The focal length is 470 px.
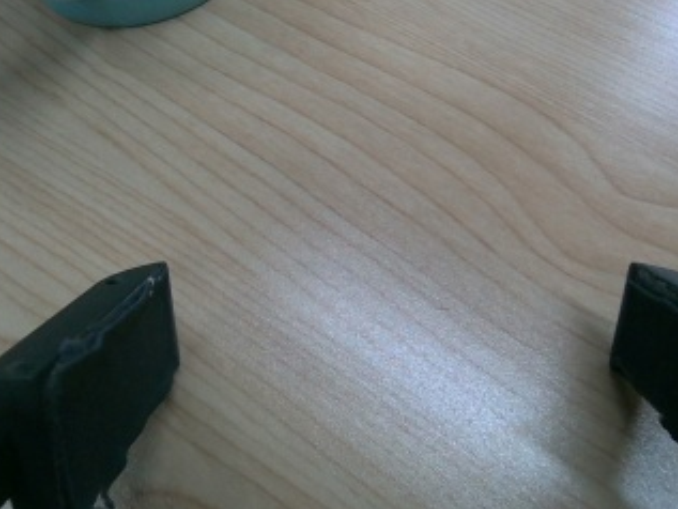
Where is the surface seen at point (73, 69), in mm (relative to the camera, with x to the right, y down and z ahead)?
(-79, -55, 140)

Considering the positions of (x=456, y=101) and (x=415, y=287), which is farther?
(x=456, y=101)

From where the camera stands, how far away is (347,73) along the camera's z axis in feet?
0.447

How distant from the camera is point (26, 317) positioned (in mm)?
104

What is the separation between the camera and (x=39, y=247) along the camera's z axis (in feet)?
0.370

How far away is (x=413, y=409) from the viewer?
0.093m

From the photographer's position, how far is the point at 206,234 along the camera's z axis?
11.3cm

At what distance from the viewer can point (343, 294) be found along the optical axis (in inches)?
4.14

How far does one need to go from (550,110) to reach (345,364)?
9.1 centimetres

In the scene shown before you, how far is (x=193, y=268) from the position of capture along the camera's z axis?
109 mm

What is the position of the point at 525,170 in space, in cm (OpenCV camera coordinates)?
(4.8, -2.2, 11.9)

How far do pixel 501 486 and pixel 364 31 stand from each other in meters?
0.130

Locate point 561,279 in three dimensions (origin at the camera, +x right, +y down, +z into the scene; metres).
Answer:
(0.051, 0.006, 0.105)

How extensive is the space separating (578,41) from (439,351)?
10.9 centimetres

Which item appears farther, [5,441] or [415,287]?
[415,287]

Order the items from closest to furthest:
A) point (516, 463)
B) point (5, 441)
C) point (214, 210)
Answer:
point (5, 441), point (516, 463), point (214, 210)

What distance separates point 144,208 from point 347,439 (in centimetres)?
7.4

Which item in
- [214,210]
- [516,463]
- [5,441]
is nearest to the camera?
[5,441]

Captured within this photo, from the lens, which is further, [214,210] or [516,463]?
[214,210]

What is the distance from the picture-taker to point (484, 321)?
0.332 ft

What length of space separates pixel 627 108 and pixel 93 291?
0.140 meters

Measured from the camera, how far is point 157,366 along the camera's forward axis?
80mm

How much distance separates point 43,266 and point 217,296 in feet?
0.140
